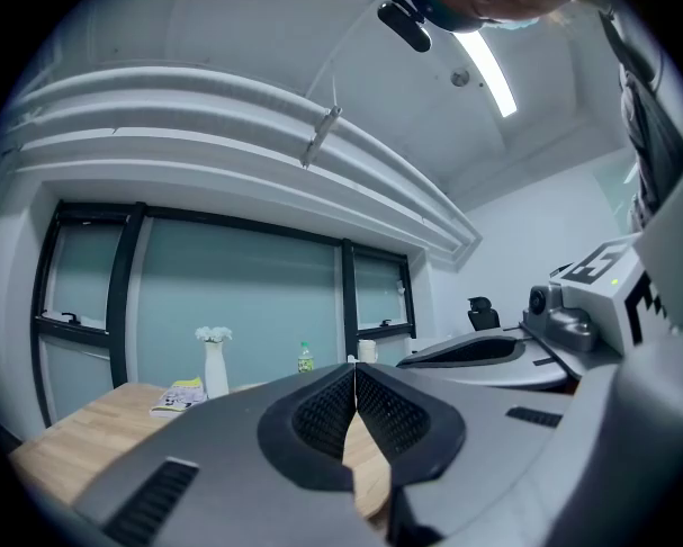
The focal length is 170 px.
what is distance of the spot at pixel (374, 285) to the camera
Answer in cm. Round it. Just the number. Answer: 177
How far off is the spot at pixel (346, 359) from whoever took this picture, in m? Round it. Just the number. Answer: 1.35
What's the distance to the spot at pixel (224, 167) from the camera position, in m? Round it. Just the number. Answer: 0.88
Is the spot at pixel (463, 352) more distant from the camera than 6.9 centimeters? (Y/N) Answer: Y.
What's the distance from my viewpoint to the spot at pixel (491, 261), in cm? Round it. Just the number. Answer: 189
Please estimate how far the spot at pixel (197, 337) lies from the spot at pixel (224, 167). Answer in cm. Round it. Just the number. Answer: 102
